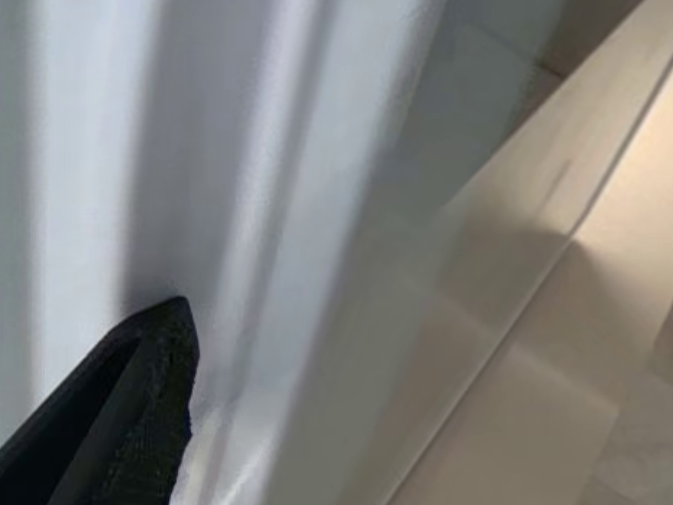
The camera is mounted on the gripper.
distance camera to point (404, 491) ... 39 cm
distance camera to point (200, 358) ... 13 cm
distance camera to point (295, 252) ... 12 cm
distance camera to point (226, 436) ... 14 cm
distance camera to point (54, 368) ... 14 cm
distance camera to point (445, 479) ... 40 cm
